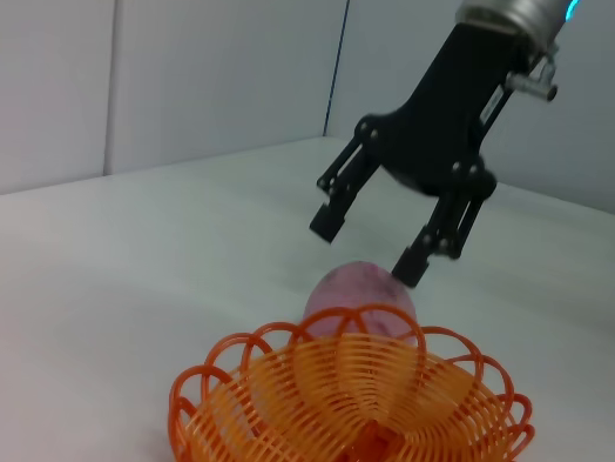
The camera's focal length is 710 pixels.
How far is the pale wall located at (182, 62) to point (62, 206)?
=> 201 millimetres
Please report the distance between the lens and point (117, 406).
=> 323 millimetres
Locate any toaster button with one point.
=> I don't see any toaster button in this image.
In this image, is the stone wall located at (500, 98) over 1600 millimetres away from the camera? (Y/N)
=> I'd need a view that shows the stone wall, and this one doesn't.
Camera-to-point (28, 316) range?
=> 386 millimetres
